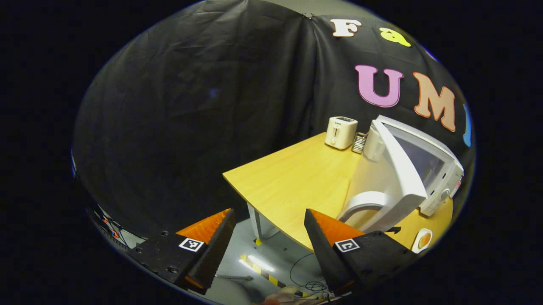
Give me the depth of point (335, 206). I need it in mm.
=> I'd say 314mm.
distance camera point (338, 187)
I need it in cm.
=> 38.4cm from the camera.
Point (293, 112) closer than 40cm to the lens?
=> no
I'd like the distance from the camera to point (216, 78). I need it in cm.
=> That's 43.4cm.
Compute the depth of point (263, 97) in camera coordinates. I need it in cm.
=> Depth: 61.3cm.
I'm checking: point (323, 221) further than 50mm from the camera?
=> yes
